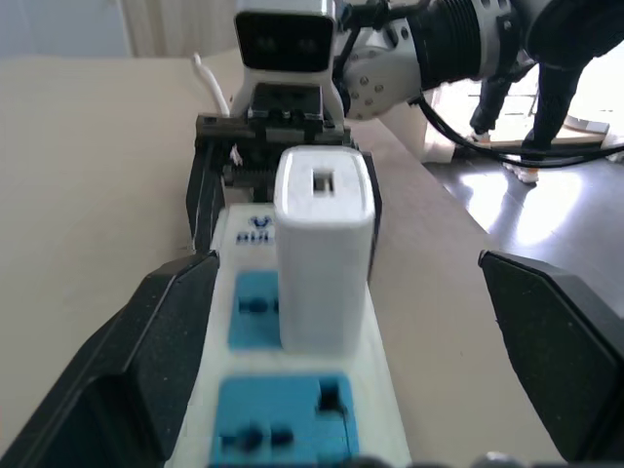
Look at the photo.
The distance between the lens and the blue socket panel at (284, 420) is 3.8 inches.
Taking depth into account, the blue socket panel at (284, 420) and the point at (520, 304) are 2.5 inches apart.
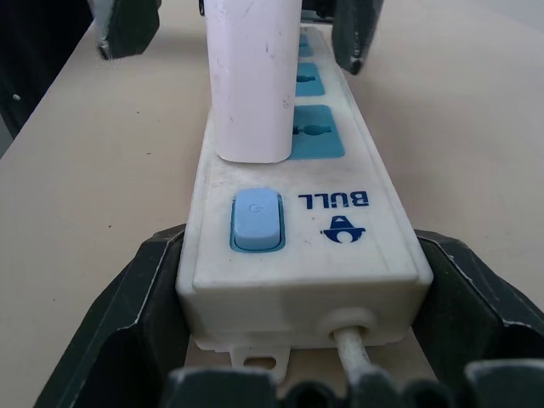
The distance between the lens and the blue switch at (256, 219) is 3.0 inches.
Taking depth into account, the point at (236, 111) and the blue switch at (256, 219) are 1.2 inches apart.
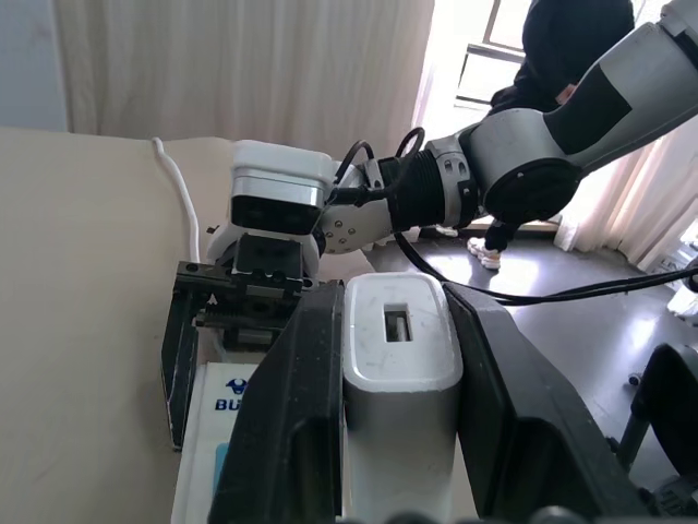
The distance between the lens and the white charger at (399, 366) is 3.0 inches.
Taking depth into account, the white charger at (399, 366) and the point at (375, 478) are 1.0 inches apart.
